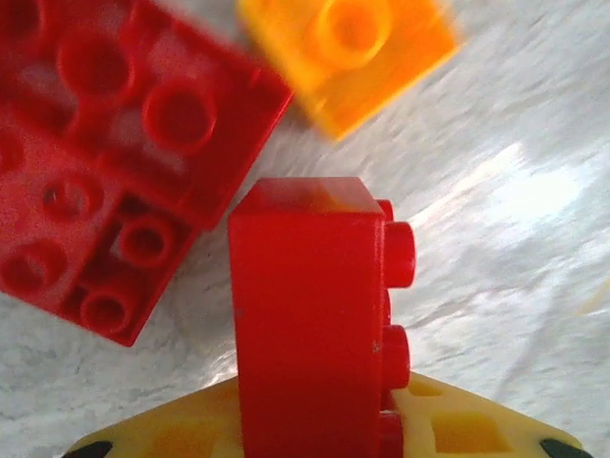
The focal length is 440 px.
Estimate the distance between the camera and the worktop at x=555, y=220. [centimetres] A rough figure will do.
Answer: 12
How far off is the spot at x=394, y=447 from whoever took this picture in centimetres? A rough figure will do.
Answer: 6
I want to know how far the orange brick at x=344, y=39 is from the camera. [centimetres] A rough figure will do.
Answer: 8
What depth would a depth sensor at the camera report for the flat red brick at x=75, y=152 in centimetres? A rough figure will do.
Answer: 8
For this photo, is the spot at x=382, y=146 or the spot at x=27, y=206 closer to the camera?
Answer: spot at x=27, y=206
Identify the one closer to the camera: the spot at x=431, y=207 or the spot at x=46, y=69.
Answer: spot at x=46, y=69
Estimate depth: the spot at x=102, y=444. [centimetres] A rough figure will do.
Answer: 6
